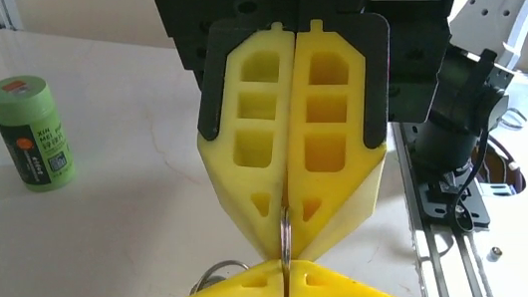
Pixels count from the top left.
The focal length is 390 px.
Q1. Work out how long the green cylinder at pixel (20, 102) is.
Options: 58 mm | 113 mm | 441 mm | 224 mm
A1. 113 mm

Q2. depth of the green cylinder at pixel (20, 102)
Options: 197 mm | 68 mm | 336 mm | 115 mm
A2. 336 mm

